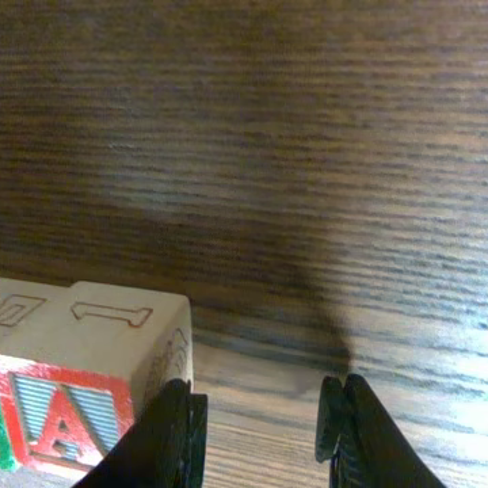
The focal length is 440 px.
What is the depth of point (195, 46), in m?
0.081
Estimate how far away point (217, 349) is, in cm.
10.6
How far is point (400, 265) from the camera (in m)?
0.087
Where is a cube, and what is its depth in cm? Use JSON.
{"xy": [84, 363], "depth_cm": 8.0}
